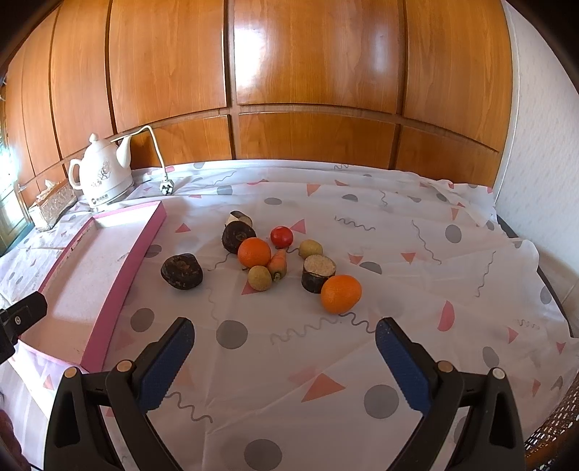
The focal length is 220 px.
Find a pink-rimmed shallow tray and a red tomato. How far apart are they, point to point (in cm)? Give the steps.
Pink-rimmed shallow tray: at (120, 286), depth ≈ 20.2 cm
Red tomato: at (281, 236), depth ≈ 28.5 cm
Gap across the image ≈ 19.3 cm
Depth gap = 28.5 - 20.2 = 8.3 cm
Distance = √(gap across the image² + depth gap²) = √(19.3² + 8.3²) = 21.0 cm
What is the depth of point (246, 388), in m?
0.151
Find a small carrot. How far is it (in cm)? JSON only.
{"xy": [278, 265], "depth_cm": 24.1}
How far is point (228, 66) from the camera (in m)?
0.352
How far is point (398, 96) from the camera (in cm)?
35.8
